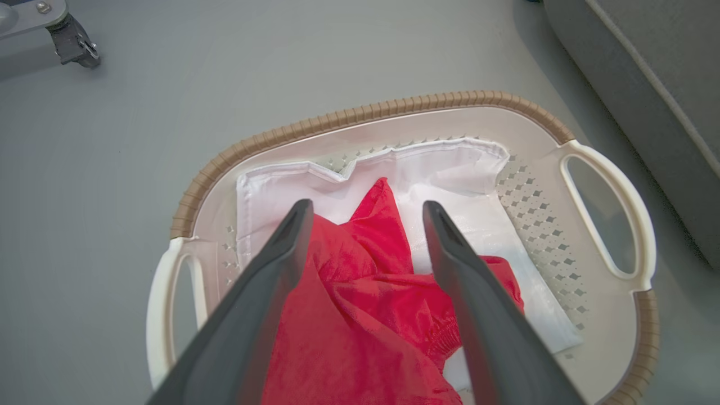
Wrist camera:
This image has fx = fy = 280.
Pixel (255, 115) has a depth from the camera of 14.0 inches.
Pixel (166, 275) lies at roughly 5.7 inches from the camera.
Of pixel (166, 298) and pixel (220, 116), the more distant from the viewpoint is pixel (220, 116).
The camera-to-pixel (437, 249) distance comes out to 3.5 inches.
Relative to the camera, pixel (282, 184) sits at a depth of 8.5 inches.
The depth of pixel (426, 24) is 17.0 inches.
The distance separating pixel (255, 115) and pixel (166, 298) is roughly 10.6 inches.
